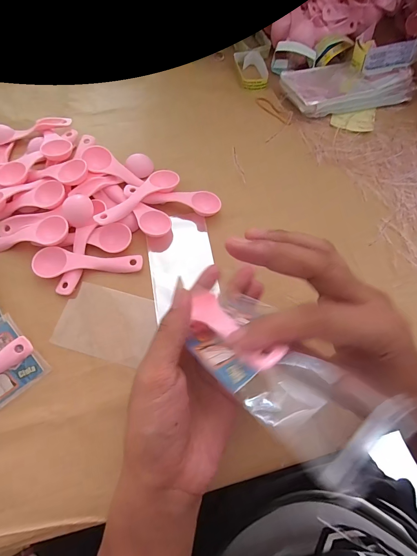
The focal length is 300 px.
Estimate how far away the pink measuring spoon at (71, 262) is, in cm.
32.7
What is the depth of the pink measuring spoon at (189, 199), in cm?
36.0
